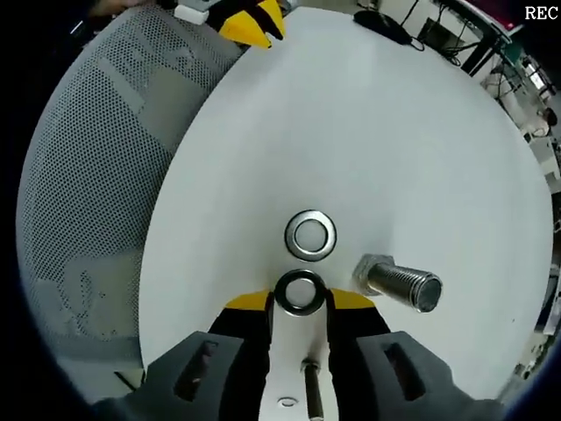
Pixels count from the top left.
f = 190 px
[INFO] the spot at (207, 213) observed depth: 0.13 m.
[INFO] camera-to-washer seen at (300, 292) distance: 0.12 m.
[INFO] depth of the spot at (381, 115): 0.15 m.
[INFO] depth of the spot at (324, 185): 0.14 m.
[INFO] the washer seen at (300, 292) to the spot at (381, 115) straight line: 0.17 m.
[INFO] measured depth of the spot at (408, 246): 0.13 m.
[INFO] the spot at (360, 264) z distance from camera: 0.12 m.
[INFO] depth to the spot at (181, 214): 0.13 m.
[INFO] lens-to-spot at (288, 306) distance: 0.12 m.
